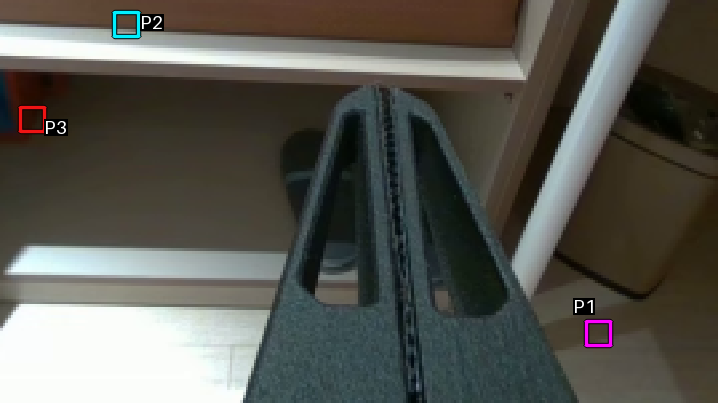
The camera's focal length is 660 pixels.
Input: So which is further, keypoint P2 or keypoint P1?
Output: keypoint P1
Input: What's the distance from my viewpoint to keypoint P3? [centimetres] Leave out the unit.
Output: 103.0
